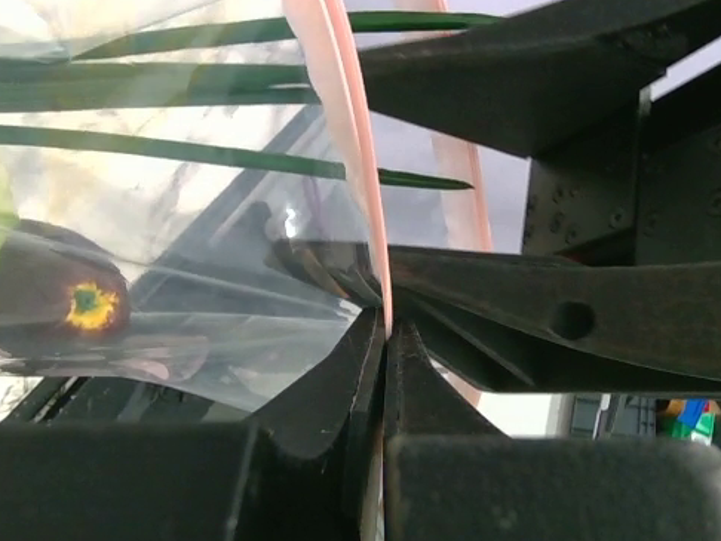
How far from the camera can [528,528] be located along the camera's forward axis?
30 mm

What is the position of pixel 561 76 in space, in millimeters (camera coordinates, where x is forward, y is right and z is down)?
(145, 52, -50)

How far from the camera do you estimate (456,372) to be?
170 mm

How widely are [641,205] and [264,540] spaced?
13.0 centimetres

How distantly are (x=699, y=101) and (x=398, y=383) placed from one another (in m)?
0.113

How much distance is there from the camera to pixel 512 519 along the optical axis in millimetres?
31

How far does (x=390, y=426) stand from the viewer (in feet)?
0.262

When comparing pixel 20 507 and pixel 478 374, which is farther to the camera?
pixel 478 374

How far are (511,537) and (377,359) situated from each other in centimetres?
8.0

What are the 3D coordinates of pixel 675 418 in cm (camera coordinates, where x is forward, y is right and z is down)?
(235.3, 133.2, 62.8)

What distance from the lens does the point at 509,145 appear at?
0.608ft

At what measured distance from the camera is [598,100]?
0.502ft

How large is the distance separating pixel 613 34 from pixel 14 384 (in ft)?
1.363

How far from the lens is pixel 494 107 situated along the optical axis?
0.539 ft

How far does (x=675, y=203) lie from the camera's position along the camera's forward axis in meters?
0.131

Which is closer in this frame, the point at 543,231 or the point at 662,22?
the point at 662,22

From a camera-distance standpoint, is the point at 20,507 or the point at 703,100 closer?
the point at 20,507
